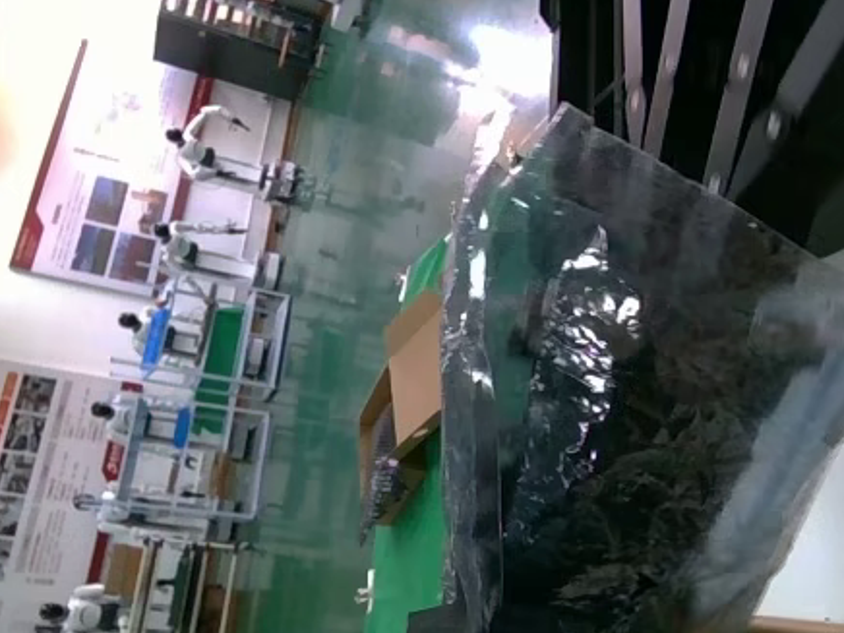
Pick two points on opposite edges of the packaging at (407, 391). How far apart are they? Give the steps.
Physical span ≈ 39.0 cm
Endpoints: (372, 517), (435, 293)
Span in the image = √((435 − 372)² + (517 − 293)²) = 233 px
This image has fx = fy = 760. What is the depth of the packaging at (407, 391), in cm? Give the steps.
Depth = focal length × physical span / span in the image = 760 × 39.0 / 233 = 127.2 cm
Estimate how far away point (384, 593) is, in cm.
126.9
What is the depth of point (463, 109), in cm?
367.3
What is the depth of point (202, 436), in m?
6.286
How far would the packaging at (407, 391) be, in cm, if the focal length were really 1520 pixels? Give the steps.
Depth = focal length × physical span / span in the image = 1520 × 39.0 / 233 = 254.4 cm
